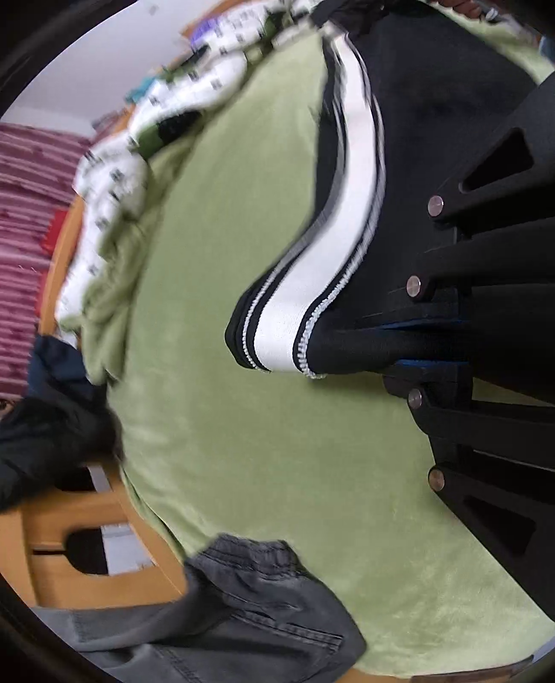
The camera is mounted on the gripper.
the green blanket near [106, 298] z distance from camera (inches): 19.3
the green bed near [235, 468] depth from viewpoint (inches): 10.3
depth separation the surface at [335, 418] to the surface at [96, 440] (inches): 10.6
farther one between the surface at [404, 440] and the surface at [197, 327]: surface at [197, 327]
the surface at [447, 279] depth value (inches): 2.4
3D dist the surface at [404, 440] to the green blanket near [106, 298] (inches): 25.2
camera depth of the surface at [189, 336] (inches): 13.6
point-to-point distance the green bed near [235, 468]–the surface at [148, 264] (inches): 19.1
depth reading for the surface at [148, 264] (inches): 20.0
